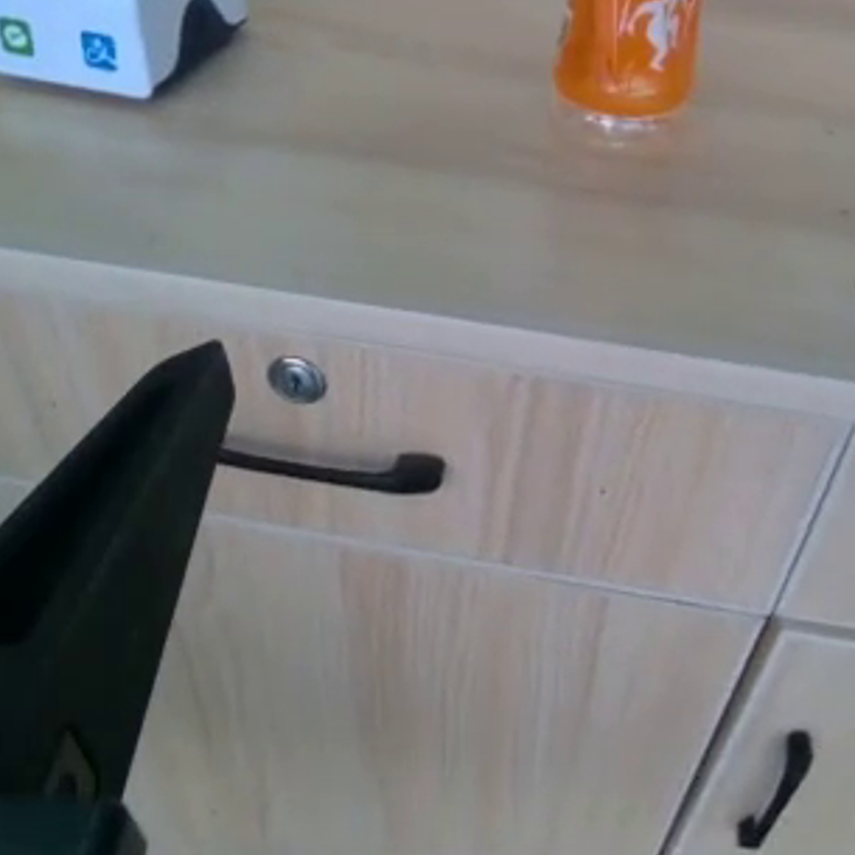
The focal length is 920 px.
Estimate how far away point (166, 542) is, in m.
0.099
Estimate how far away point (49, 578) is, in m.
0.085
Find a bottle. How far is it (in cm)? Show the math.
Location: (626, 60)
Edge pixels: (571, 8), (696, 23)
Span in pixels = sqrt((696 - 571)^2 + (23 - 8)^2) = 126 px
True span ≈ 5.7 cm
Distance = focal length * true span / span in pixels = 920 * 5.7 / 126 = 41.6 cm
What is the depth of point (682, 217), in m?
0.400
